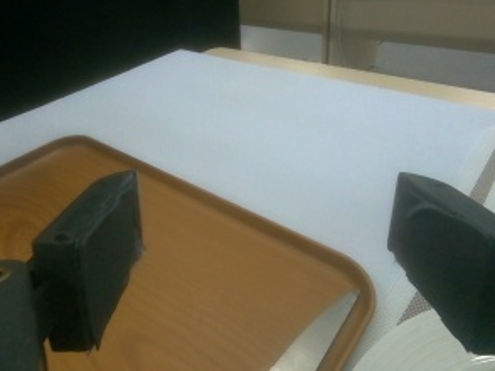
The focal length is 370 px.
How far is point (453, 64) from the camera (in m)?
1.54
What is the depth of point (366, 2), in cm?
159.0
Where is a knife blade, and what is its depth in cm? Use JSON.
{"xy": [314, 338], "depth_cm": 20.9}
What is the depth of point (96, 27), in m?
0.97
